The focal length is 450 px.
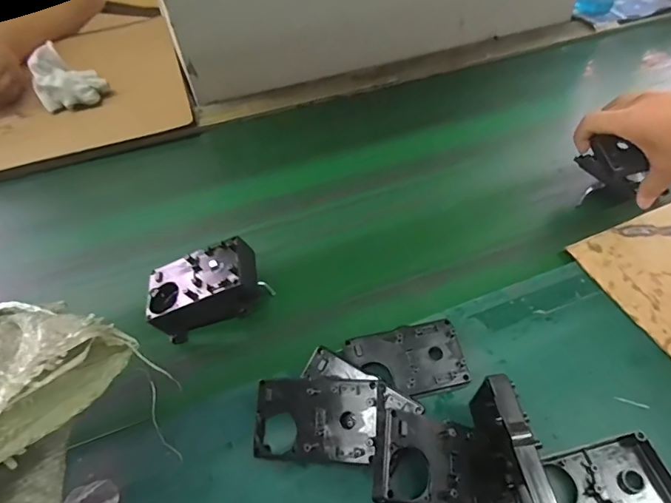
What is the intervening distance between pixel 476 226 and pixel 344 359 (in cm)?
27.6

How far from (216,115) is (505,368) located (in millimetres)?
535

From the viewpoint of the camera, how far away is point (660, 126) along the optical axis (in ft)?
1.364

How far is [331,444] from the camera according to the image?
33.8cm

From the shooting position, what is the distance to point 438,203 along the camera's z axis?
586mm

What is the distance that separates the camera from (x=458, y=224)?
57.1cm

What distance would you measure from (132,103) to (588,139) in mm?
645

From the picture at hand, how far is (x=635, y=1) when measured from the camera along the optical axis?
2.796 feet

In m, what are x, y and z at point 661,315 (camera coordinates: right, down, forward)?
(0.313, 0.061, 0.423)

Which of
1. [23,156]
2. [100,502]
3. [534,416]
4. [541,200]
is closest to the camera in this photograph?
[100,502]

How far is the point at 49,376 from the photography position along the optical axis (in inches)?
7.82

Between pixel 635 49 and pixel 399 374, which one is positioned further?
pixel 635 49

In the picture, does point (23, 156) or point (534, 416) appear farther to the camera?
point (23, 156)

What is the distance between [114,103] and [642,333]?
764 millimetres

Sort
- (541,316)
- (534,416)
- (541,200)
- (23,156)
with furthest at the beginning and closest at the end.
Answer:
(23,156), (541,200), (541,316), (534,416)

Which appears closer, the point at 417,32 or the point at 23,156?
the point at 23,156

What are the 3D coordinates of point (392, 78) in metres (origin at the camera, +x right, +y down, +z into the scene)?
(0.094, -0.283, 0.739)

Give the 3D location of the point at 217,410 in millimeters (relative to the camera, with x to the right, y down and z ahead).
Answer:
(-101, 137, 394)

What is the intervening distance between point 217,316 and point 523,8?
761 mm

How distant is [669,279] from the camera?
447mm

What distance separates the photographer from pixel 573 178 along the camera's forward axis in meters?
0.555

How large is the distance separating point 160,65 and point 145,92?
60mm

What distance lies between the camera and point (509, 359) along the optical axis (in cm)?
40.9
